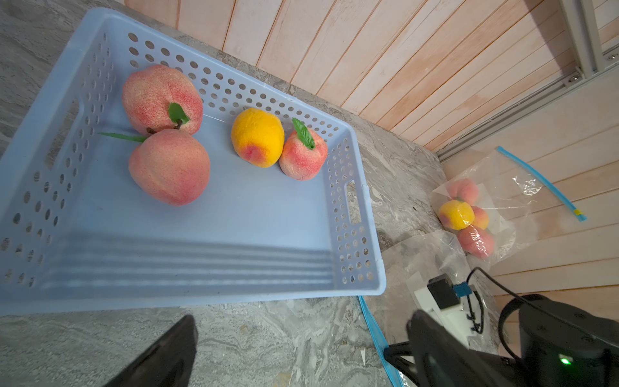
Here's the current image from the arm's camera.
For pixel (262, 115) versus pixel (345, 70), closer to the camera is pixel (262, 115).
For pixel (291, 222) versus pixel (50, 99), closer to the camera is pixel (50, 99).
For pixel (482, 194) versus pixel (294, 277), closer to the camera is pixel (294, 277).
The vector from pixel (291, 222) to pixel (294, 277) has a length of 74 mm.
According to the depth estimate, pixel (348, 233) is 326 mm from the camera.
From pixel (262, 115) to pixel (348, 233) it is 200 mm.
